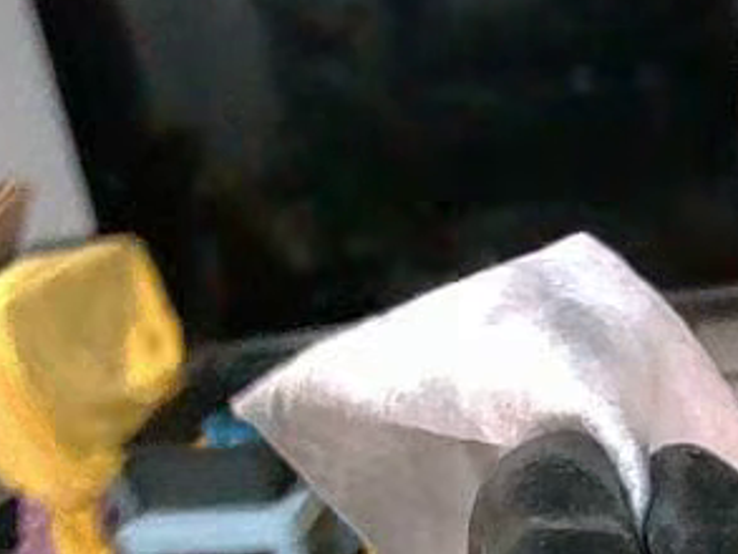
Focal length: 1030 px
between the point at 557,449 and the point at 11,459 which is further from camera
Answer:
The point at 11,459
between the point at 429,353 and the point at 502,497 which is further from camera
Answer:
The point at 429,353
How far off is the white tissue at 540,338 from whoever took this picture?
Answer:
0.103 m
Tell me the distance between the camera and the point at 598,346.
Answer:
0.102 m
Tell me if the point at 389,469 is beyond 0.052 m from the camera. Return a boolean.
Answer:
True
